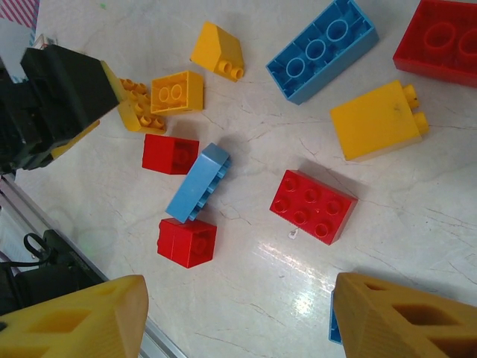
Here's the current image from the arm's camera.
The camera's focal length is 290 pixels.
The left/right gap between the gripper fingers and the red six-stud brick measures 4.9 cm to the right.
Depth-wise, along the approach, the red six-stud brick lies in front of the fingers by 9.5 cm.
